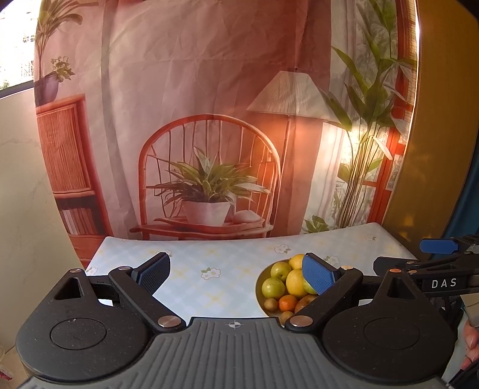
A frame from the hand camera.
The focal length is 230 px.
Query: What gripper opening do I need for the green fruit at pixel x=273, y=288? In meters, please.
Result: 0.046m
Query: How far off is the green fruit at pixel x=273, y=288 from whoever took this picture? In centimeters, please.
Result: 40.5cm
